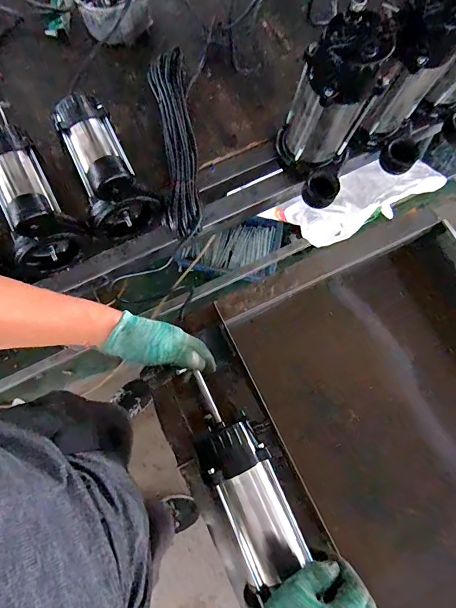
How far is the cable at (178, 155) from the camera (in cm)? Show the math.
Edge pixels: (164, 52), (188, 238)
Physical size ~ 32.4 cm
Size in pixels = sqrt((188 - 164)**2 + (238 - 52)**2) = 188 px
Focal length ~ 380 px
Distance from the camera = focal length * physical size / size in pixels = 380 * 32.4 / 188 = 65.5 cm
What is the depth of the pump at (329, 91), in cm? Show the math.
Edge pixels: (387, 15), (303, 198)
Physical size ~ 29.9 cm
Size in pixels = sqrt((387 - 303)**2 + (198 - 15)**2) = 201 px
Distance from the camera = focal length * physical size / size in pixels = 380 * 29.9 / 201 = 56.5 cm
